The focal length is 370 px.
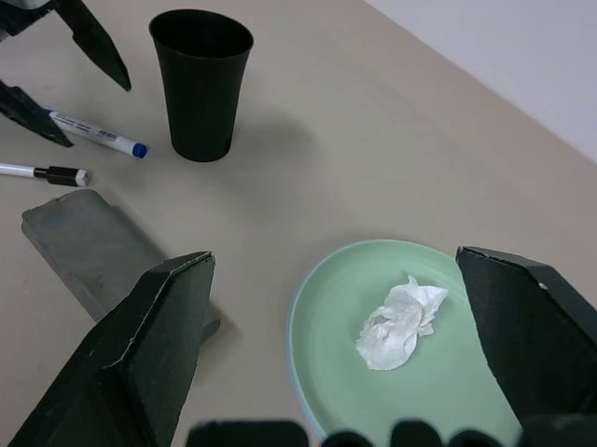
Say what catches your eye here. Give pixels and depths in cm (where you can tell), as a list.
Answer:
- black cup (202, 83)
- green plate (438, 382): 26.6 cm

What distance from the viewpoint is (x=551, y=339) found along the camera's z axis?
0.067 meters

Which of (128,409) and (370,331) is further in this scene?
(370,331)

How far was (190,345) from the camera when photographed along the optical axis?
8.6 cm

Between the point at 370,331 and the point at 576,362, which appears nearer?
the point at 576,362

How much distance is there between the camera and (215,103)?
0.315 metres

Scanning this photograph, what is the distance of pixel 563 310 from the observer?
2.57 inches

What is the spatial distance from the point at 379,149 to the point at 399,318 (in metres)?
0.228

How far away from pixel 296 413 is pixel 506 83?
1.998 ft

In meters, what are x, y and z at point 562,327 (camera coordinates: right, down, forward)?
(0.048, 0.019, 0.065)

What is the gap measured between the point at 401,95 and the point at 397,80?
0.039m

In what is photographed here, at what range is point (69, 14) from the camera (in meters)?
0.265

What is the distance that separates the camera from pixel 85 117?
0.363 metres

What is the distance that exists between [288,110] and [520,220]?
29.6cm

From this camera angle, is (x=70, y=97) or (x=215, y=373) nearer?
(x=215, y=373)

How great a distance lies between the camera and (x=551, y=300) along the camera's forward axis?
68 mm

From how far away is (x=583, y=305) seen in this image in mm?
66

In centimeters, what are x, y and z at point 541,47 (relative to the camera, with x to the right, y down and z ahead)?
(36.6, -26.1, 53.6)
